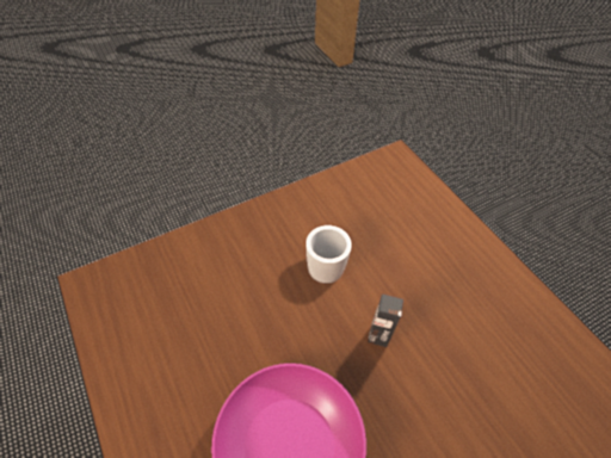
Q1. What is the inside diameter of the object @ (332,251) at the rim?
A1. 4.9 cm.

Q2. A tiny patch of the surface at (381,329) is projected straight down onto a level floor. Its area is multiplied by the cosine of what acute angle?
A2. 90 deg.

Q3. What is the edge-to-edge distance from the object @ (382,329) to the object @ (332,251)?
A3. 7.7 cm.

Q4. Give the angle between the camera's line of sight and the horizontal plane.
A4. 54 deg.

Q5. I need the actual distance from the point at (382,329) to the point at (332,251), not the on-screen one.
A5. 14.9 cm.

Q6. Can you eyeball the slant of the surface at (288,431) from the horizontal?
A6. 0 deg.

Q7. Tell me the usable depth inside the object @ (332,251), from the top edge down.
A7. 5.3 cm.

